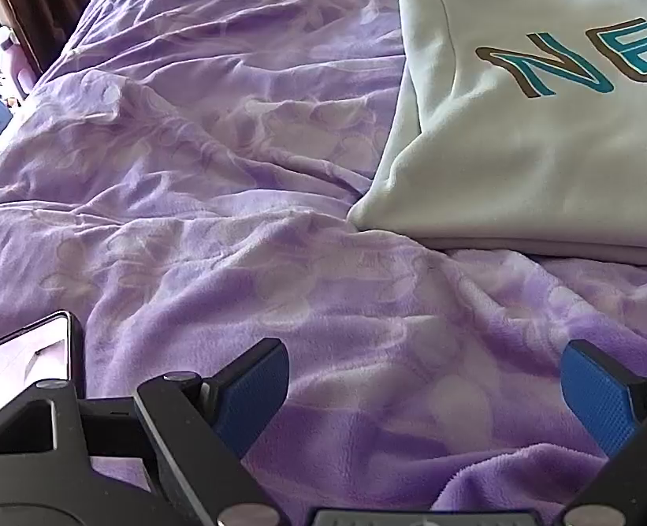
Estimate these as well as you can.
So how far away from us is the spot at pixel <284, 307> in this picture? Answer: 22.4 centimetres
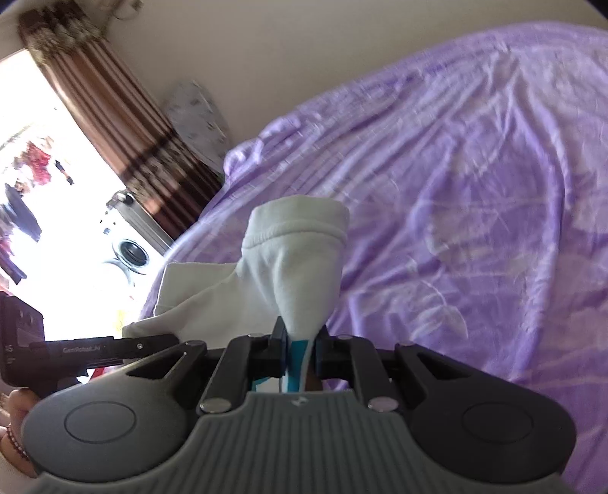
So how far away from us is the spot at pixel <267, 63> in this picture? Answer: 152.8 centimetres
